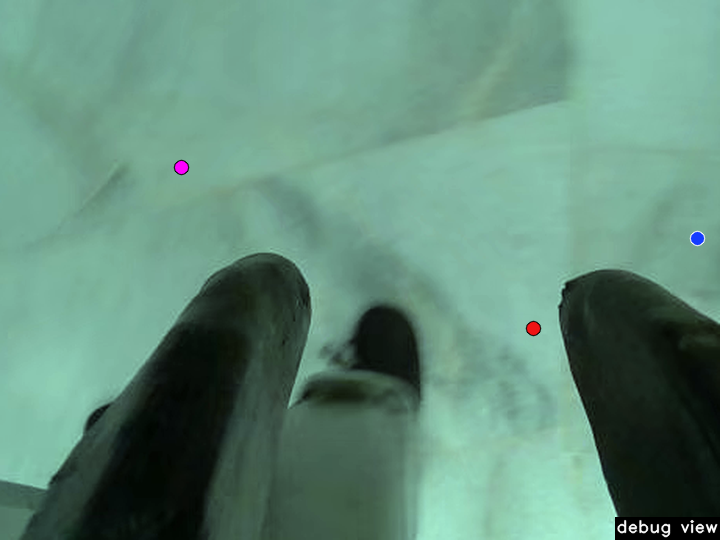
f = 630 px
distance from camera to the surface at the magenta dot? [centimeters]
That's 68.1 centimetres.
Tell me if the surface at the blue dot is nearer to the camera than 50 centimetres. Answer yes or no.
No
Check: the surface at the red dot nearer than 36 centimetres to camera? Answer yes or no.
No
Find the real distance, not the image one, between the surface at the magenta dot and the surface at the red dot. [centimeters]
Roughly 40.6 centimetres.
